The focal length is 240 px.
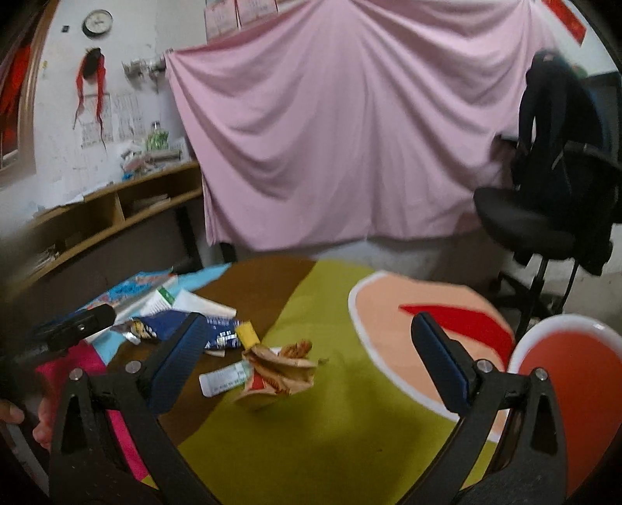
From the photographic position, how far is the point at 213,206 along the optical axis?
1.04m

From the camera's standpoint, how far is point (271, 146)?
91.3 cm

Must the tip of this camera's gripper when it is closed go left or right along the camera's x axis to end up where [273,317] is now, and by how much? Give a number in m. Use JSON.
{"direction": "left", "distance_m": 0.033}

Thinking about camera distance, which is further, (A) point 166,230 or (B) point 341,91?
(A) point 166,230

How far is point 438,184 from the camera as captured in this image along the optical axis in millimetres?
802

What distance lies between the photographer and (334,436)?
11.2cm

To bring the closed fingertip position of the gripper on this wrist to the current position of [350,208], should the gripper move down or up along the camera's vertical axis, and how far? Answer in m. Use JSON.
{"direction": "up", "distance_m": 0.194}

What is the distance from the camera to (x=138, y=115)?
924 mm

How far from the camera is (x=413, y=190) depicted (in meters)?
0.84

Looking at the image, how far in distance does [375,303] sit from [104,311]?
246mm

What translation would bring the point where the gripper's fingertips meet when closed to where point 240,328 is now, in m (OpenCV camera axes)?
(-0.057, 0.032, 0.058)

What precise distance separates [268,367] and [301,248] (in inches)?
38.52

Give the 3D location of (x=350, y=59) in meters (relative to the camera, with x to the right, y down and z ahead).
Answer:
(0.174, -0.728, 0.705)

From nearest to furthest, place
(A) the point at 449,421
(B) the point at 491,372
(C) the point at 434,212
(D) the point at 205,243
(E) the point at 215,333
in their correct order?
(B) the point at 491,372, (A) the point at 449,421, (E) the point at 215,333, (C) the point at 434,212, (D) the point at 205,243

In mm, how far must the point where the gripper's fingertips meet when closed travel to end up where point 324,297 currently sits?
111

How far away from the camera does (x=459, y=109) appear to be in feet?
2.15

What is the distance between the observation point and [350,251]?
3.497ft

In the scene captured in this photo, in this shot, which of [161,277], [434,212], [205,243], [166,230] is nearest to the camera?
[161,277]

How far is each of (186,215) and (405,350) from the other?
1.38 m

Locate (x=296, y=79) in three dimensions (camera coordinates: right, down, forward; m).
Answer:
(-0.040, -0.673, 0.786)

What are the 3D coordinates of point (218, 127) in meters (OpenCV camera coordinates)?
(-0.380, -0.518, 0.899)

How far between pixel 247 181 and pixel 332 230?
0.43 meters

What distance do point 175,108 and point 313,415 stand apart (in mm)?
1427

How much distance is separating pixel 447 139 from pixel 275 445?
97.4 cm

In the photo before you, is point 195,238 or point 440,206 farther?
point 195,238

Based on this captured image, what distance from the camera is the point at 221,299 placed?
27.0 cm

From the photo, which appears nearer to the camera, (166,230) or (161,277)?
(161,277)
